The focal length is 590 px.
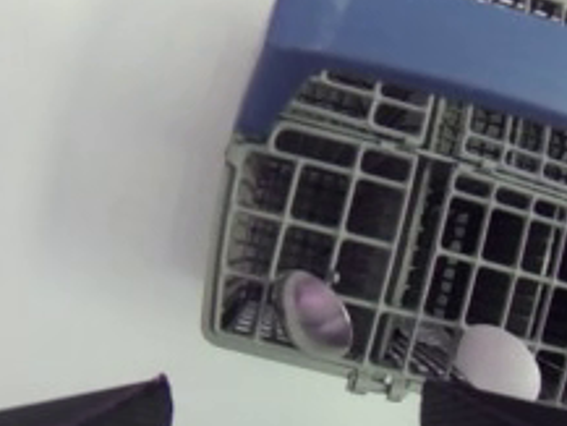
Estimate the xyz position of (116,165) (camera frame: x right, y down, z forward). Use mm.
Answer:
(-87, -25, 300)

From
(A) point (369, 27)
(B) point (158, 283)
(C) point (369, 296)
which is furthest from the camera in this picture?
(B) point (158, 283)

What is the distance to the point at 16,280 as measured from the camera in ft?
0.97

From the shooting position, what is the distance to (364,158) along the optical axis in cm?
18.4

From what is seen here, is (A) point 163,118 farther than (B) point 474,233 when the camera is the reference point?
Yes

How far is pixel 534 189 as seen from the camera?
18.1 centimetres

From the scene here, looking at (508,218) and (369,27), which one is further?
(508,218)

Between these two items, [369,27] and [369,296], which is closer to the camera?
[369,27]

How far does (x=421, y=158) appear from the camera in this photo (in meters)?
0.18

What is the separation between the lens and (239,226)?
0.598 feet

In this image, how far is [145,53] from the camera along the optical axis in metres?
0.30

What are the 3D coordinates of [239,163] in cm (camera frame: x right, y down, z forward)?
(-1.3, -1.5, 17.9)

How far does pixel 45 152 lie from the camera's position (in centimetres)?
30.0

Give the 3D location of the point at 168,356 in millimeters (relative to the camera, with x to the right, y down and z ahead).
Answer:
(-60, 74, 296)

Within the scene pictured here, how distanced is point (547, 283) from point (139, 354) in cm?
20.4

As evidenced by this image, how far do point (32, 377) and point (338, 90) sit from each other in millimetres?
228

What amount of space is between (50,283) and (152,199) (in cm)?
7.1

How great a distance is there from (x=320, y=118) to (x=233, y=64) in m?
0.14

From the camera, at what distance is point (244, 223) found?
18.3 centimetres

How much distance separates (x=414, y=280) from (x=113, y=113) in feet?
0.62

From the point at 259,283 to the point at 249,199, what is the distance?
0.086ft

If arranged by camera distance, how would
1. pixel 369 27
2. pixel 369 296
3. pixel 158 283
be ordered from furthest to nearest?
pixel 158 283 > pixel 369 296 > pixel 369 27

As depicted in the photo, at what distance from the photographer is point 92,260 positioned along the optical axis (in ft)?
0.97
